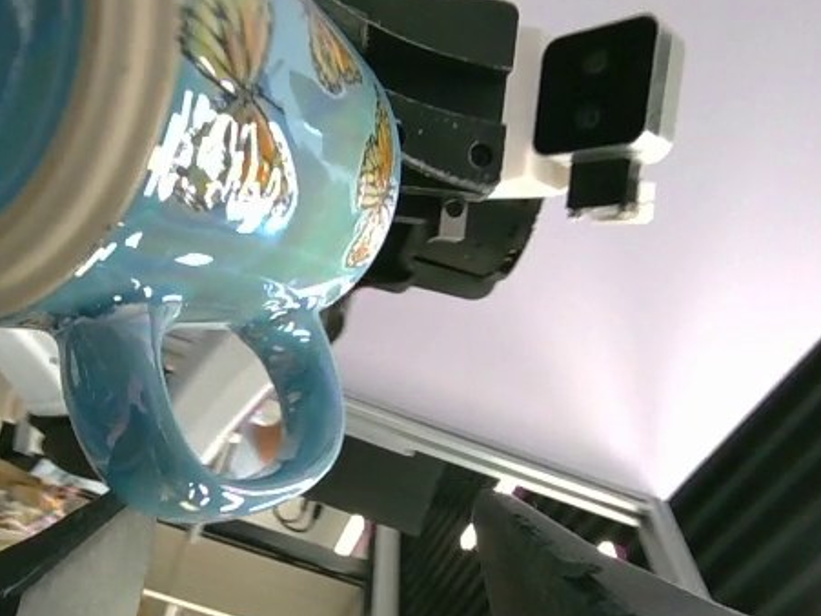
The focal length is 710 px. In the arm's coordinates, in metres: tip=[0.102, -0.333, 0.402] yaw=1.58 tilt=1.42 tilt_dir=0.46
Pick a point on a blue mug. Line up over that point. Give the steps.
Blue mug: at (102, 154)
Spot straight below the gripper: (290, 491)
Offset right in the picture ≈ 0.056 m, after correcting for the viewing angle (in raw pixels, the point is left of the landing spot)
Offset up in the picture ≈ 0.031 m
Picture right, in the arm's axes = (cos(yaw), sin(yaw)) = (cos(1.58), sin(1.58)) = (-0.009, 1.000)
Picture up, in the arm's axes = (-sin(yaw), cos(yaw)) = (-1.000, -0.009)
Move = offset right × picture right + offset up × picture up = 0.056 × (-0.009, 1.000) + 0.031 × (-1.000, -0.009) = (-0.032, 0.056) m
Goal = tip + move = (0.102, -0.333) + (-0.032, 0.056) = (0.070, -0.277) m
Length of the move = √((-0.032)² + 0.056²) = 0.064 m
Already lined up (within 0.02 m)? 0.064 ≥ 0.02, so no
